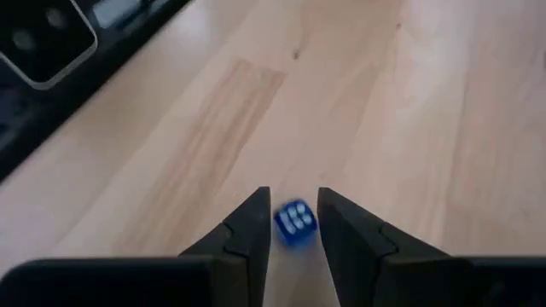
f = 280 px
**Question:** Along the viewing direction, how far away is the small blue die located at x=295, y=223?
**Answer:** Estimated at 10.3 centimeters.

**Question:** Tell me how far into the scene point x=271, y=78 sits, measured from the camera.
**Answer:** It's roughly 16.0 centimeters from the lens.

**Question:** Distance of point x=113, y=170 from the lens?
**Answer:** About 12.9 centimeters.

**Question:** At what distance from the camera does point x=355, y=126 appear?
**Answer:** 14.3 centimeters from the camera.

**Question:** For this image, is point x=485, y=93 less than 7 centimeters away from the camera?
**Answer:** no

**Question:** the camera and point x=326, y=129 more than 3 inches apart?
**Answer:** yes

